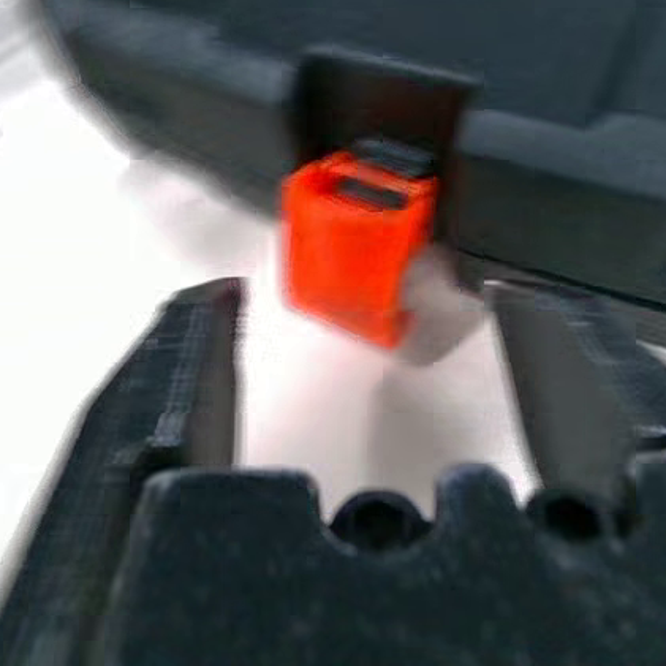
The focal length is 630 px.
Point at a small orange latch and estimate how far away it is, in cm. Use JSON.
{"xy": [358, 219], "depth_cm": 12.5}
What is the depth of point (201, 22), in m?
0.143
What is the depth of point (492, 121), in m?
0.110
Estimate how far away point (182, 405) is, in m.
0.066
